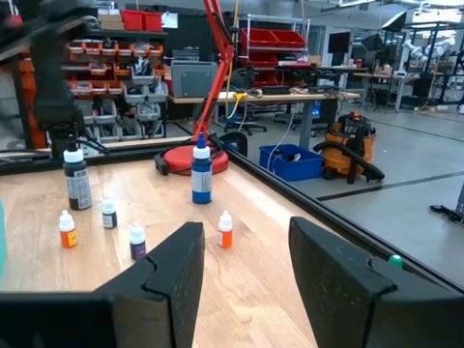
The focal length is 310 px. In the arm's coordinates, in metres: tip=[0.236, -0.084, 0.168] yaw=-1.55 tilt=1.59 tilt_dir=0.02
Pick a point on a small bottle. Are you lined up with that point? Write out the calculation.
Small bottle: pixel (66, 220)
Where the gripper would land if it went straight down: below the picture
Gap right in the picture ≈ -0.203 m
Gap up in the picture ≈ 0.263 m
Picture right, in the arm's axes = (cos(yaw), sin(yaw)) = (cos(-1.55), sin(-1.55)) = (0.021, -1.000)
Picture up, in the arm's axes = (-sin(yaw), cos(yaw)) = (1.000, 0.021)
Move = gap right · picture right + gap up · picture up = -0.203 · (0.021, -1.000) + 0.263 · (1.000, 0.021) = (0.259, 0.209) m
Goal = tip + move = (0.236, -0.084) + (0.259, 0.209) = (0.495, 0.125) m
Distance to move = √(0.259² + 0.209²) = 0.333 m
Lined up (within 0.02 m)? 0.333 ≥ 0.02, so no
